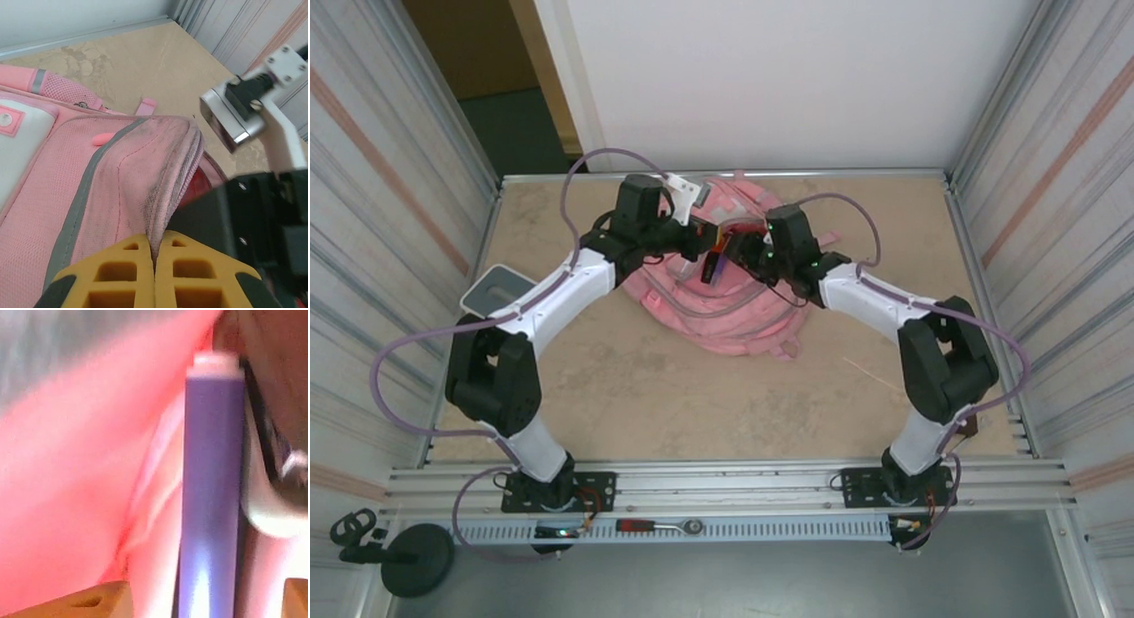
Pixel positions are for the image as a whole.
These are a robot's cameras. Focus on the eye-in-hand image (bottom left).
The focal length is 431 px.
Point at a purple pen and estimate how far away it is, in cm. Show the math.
Position in the image: (209, 546)
Endpoints: (181, 529), (238, 533)
Span in the image = √((238 − 181)² + (533 − 529)²) = 57 px
Actual span ≈ 1.5 cm
Distance = focal length × actual span ÷ span in the image = 431 × 1.5 ÷ 57 = 11.3 cm
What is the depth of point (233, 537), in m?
0.12
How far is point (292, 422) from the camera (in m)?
0.09
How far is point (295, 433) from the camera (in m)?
0.09
